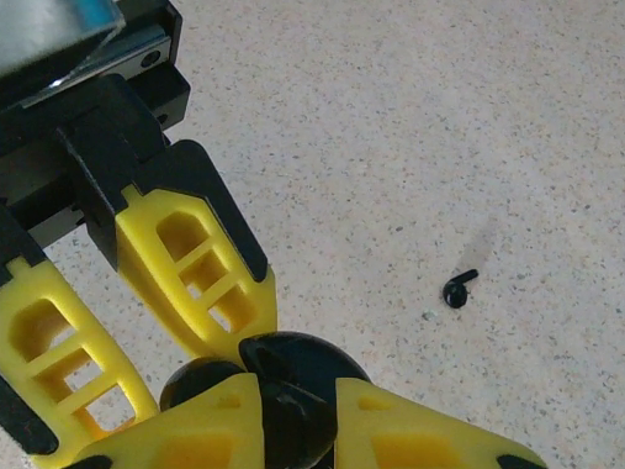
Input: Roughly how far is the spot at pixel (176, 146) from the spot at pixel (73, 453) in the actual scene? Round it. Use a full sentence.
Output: In the real scene, the spot at pixel (176, 146) and the spot at pixel (73, 453) are separated by 7 centimeters, point to point.
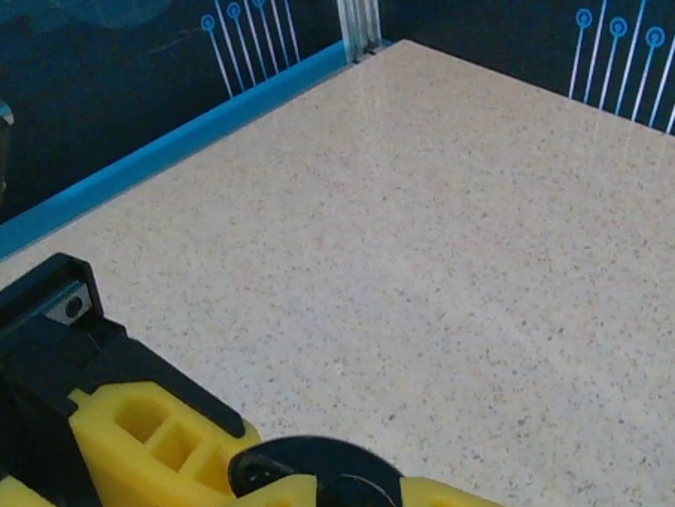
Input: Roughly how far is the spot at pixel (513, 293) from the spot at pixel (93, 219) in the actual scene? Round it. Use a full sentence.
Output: In the real scene, the spot at pixel (513, 293) and the spot at pixel (93, 219) are separated by 42 centimeters, point to point.
